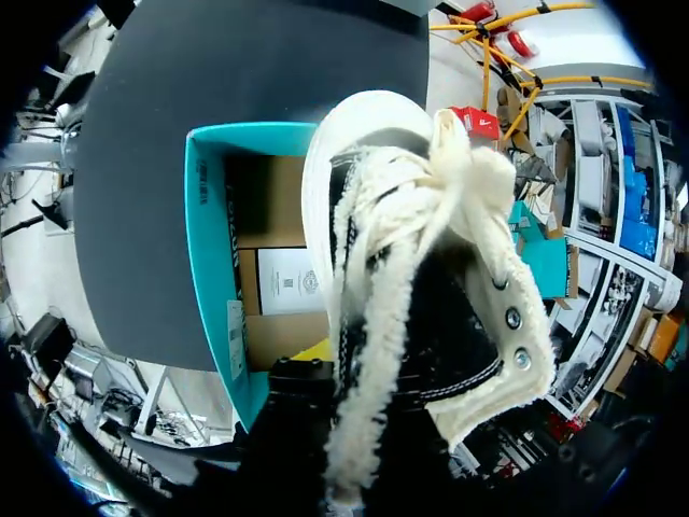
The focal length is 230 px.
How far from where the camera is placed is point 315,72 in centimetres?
26.5

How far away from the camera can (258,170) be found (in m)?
0.289

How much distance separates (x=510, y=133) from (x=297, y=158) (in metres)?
1.900

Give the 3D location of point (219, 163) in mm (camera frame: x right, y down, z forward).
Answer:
(-147, -109, 218)

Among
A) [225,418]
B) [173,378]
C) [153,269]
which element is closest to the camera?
[153,269]

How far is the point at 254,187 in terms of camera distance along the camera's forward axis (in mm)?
295

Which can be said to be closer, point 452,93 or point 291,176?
point 291,176

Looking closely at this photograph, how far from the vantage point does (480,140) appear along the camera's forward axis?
120.9cm

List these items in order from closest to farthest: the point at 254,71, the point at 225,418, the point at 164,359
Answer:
the point at 254,71 → the point at 164,359 → the point at 225,418

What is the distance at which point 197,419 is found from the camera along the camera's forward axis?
124.2 cm

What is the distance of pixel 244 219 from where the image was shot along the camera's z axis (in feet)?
1.001

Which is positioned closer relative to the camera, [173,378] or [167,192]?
[167,192]

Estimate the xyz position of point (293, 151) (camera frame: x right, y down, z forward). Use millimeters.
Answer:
(-67, -135, 263)

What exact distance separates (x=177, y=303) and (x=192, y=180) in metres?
0.269

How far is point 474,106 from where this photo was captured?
1.185 metres

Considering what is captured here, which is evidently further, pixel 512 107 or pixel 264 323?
pixel 512 107

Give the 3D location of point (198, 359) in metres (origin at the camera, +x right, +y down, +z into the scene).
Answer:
(-0.295, 0.205, 0.350)

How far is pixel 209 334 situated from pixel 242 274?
15.5 centimetres

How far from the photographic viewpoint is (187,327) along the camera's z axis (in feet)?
1.067

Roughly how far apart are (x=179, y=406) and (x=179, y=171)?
1.890 meters

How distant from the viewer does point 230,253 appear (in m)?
0.278

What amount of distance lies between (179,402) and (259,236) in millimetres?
1837

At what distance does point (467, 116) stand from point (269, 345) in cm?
150.5
